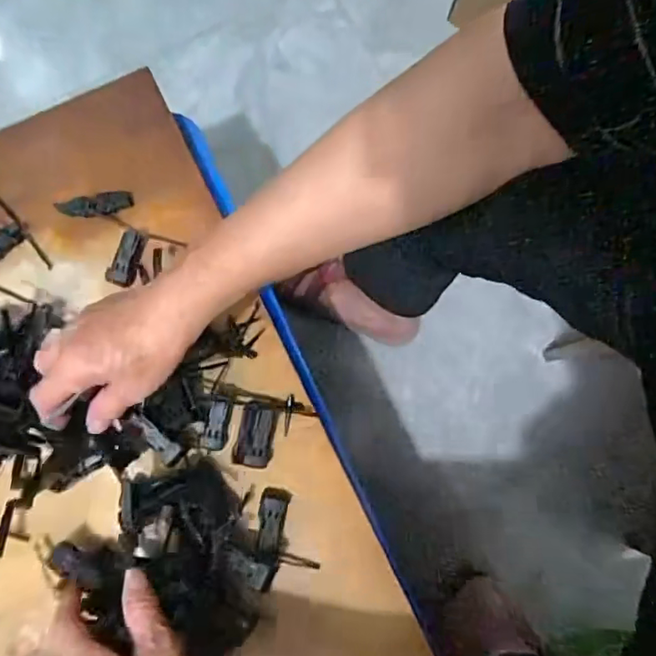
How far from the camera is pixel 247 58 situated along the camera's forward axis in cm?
83.8

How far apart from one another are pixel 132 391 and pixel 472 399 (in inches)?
21.30

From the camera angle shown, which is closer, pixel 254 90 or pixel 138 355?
pixel 138 355

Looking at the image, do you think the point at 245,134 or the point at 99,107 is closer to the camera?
the point at 99,107

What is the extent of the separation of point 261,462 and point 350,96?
2.097 feet

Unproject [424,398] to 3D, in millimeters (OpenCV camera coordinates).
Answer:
(131, 94, 780)

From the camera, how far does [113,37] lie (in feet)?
2.860

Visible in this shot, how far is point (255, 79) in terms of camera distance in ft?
2.752

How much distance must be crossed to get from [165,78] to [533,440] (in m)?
0.741

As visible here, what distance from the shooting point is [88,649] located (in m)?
0.334

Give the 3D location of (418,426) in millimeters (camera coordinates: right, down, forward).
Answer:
(122, 130, 773)

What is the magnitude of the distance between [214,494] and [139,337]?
0.543 feet

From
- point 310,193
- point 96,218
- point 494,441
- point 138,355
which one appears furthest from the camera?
point 494,441

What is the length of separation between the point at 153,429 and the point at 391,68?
0.698 metres

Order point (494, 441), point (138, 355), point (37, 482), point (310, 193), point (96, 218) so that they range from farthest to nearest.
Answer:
1. point (494, 441)
2. point (96, 218)
3. point (37, 482)
4. point (138, 355)
5. point (310, 193)

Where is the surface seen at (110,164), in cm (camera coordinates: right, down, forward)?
(-18.8, -14.2, 45.6)

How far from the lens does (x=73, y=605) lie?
0.371 meters

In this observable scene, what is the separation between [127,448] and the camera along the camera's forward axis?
0.426m

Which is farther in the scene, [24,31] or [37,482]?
[24,31]

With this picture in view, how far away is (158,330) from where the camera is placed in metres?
0.327

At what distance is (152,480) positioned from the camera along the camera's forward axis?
42.5cm

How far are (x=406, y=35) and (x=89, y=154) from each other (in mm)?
596

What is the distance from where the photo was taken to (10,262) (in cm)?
45.0
